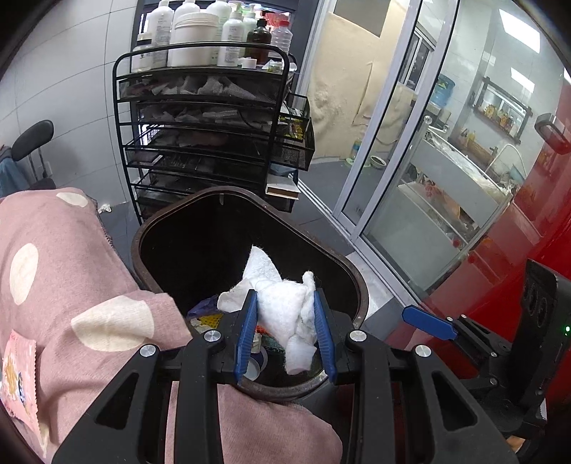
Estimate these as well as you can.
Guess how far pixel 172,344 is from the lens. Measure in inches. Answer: I'd estimate 5.5 in.
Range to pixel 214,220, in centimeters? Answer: Maybe 36.4 cm.
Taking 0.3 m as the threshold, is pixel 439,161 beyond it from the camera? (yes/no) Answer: Yes
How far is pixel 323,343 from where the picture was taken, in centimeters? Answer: Depth: 8.5 cm.
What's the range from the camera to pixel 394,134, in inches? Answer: Around 33.7 in.
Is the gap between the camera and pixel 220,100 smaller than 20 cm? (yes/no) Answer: No
